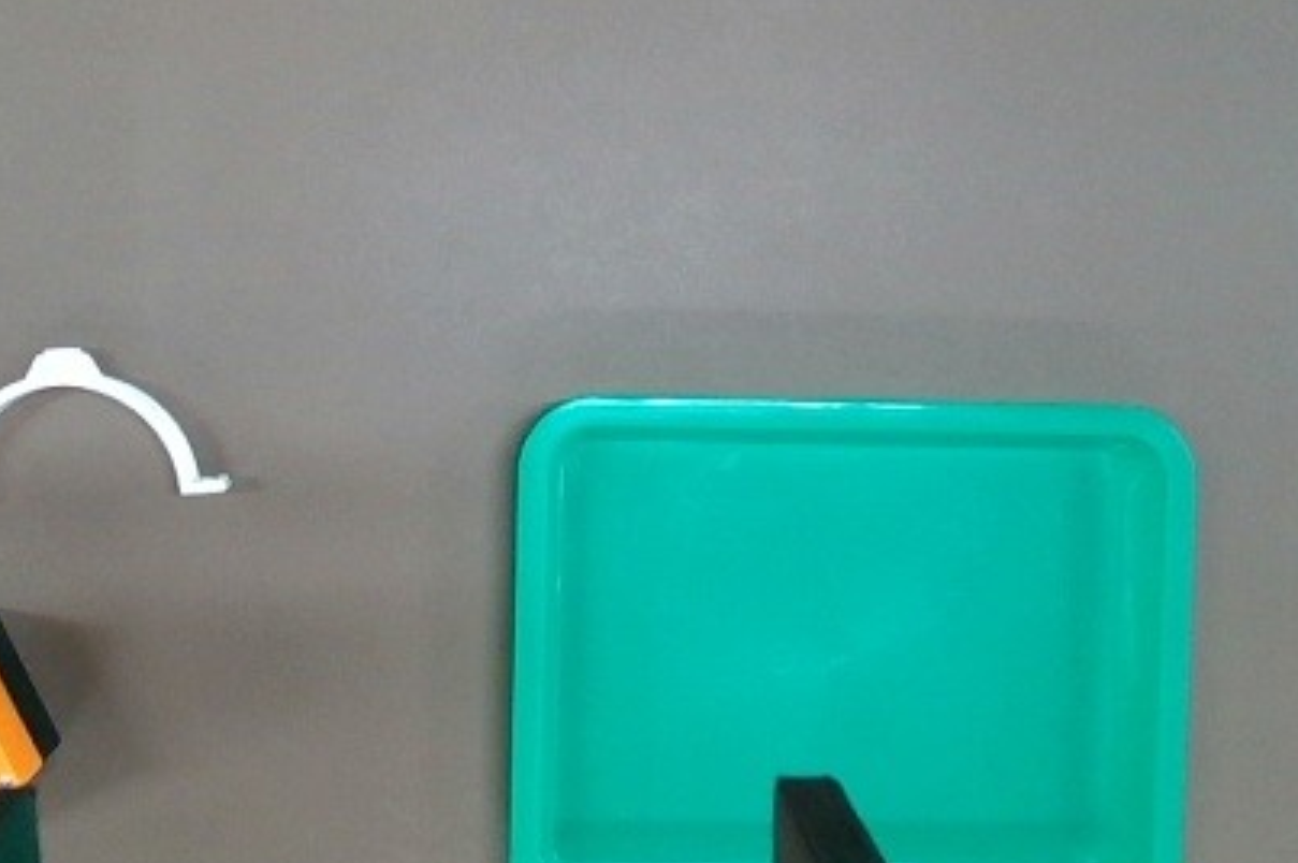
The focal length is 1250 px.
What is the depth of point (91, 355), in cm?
60.9
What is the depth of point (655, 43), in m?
0.62
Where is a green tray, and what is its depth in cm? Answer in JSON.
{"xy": [922, 603], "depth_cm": 62.6}
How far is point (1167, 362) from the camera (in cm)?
63.0
